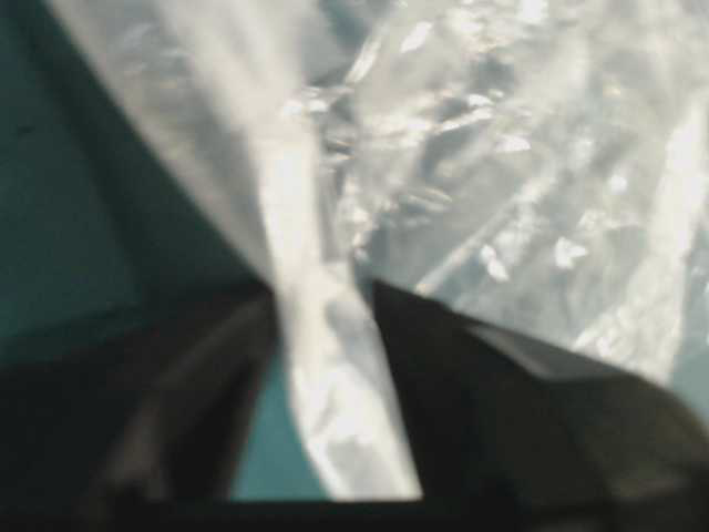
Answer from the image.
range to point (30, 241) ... 14 cm.
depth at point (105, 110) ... 16 cm.
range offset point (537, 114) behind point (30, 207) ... 7 cm.
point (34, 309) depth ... 16 cm.
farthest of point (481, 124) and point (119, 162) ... Point (481, 124).
